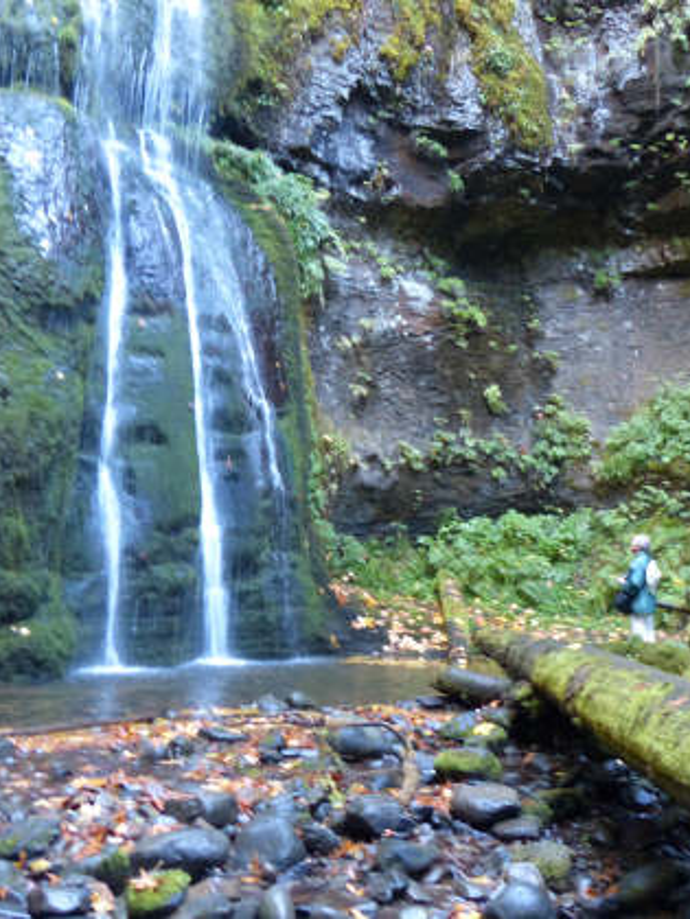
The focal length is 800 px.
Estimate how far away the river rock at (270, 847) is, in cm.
323.6
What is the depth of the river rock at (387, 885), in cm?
307.6
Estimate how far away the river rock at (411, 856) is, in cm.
326.8
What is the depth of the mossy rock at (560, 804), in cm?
397.5
